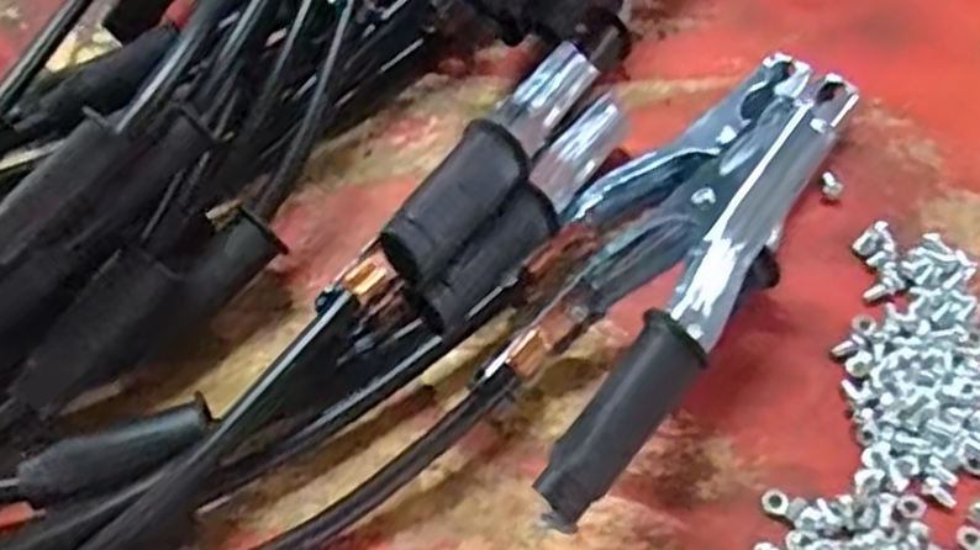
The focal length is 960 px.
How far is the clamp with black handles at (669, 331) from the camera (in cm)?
30.8
